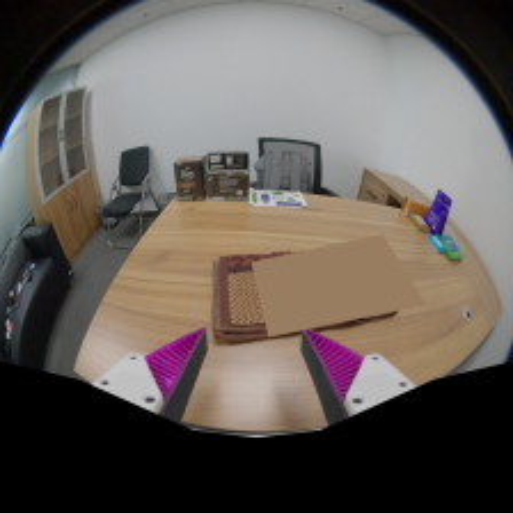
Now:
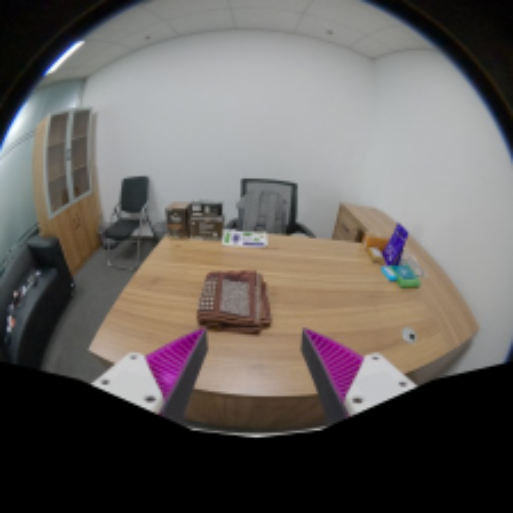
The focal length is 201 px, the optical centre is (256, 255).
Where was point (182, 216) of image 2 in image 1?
[195, 171]
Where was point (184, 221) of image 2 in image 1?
[199, 176]
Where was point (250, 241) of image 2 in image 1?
[284, 201]
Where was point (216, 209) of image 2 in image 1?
[241, 160]
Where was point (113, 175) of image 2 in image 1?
[110, 149]
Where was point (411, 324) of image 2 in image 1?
[466, 300]
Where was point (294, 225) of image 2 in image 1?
[319, 188]
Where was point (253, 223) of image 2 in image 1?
[275, 185]
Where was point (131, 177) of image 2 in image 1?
[130, 149]
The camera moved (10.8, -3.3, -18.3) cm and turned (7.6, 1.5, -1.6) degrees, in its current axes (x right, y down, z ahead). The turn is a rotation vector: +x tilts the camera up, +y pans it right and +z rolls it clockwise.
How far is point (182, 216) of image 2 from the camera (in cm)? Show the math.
Same point in image 1: (195, 171)
Lens distortion: too large to triangulate
Depth by eye: about 78.6 cm
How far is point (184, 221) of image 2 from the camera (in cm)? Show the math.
Same point in image 1: (199, 176)
Lens distortion: too large to triangulate
Depth by eye: about 79.8 cm
